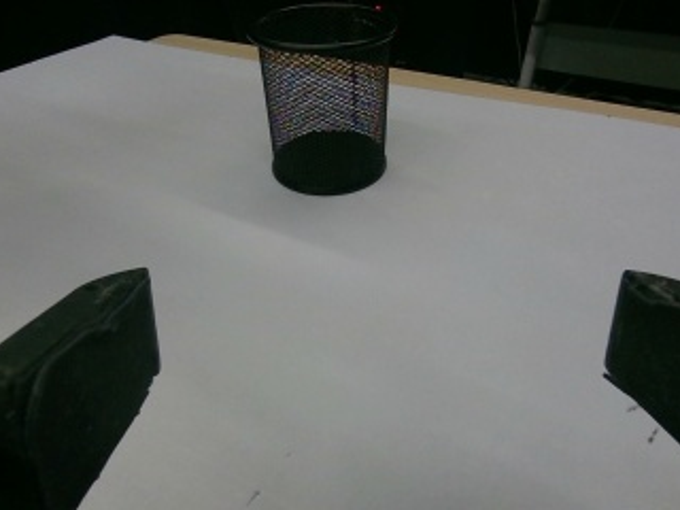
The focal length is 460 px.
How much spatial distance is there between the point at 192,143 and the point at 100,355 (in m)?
0.335

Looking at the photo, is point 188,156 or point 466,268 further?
point 188,156

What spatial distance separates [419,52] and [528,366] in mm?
1916

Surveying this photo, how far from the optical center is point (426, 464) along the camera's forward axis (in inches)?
6.83

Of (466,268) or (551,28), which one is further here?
(551,28)

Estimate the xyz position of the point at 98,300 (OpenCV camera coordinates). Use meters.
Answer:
(-0.037, 0.007, 0.070)

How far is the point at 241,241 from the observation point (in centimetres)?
27.6

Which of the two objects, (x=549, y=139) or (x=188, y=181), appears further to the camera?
(x=549, y=139)

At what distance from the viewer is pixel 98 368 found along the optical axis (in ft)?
0.212

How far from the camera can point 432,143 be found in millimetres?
360

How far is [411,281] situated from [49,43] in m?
1.299

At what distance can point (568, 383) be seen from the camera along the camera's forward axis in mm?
198

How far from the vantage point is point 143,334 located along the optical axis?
0.076 m

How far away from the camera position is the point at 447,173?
32.6cm

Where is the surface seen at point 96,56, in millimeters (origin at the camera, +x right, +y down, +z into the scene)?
(-288, -235, 542)

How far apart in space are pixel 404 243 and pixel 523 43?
1.824m

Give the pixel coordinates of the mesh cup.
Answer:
(326,96)

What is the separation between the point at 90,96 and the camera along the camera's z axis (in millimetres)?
450
